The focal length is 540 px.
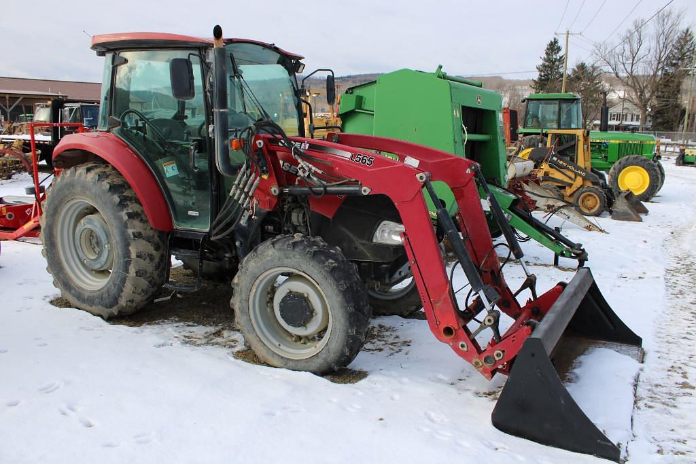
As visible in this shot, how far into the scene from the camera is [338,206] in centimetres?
397

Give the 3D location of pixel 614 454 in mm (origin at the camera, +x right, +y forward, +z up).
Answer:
(1357, 2756, -1130)

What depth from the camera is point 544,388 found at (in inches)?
115

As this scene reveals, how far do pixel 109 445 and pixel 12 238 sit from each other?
189 inches

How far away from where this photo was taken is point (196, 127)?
4.32 meters

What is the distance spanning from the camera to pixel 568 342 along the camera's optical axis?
4180 mm

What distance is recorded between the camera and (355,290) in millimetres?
3551

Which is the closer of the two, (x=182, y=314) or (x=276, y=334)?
(x=276, y=334)

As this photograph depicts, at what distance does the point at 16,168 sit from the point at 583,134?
15.3m

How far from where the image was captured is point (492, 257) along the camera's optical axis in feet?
13.3

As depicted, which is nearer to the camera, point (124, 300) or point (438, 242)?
point (438, 242)

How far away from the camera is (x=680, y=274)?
6.84 meters

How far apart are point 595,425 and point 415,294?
2.20 m

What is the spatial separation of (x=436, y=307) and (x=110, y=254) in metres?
2.93

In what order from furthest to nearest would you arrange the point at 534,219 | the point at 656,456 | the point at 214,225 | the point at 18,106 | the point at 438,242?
the point at 18,106, the point at 534,219, the point at 214,225, the point at 438,242, the point at 656,456

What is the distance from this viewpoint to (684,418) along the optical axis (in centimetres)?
324

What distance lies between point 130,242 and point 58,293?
1.44 meters

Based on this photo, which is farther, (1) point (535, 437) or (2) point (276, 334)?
(2) point (276, 334)

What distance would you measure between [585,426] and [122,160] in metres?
3.80

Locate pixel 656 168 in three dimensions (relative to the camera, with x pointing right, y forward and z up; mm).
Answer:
(7510, 13203, 1557)

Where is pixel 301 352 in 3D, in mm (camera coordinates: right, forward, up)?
(-323, 3762, -840)

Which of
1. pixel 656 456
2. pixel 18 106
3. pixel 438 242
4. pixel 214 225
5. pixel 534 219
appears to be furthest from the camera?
pixel 18 106

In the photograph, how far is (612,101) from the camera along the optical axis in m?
74.9
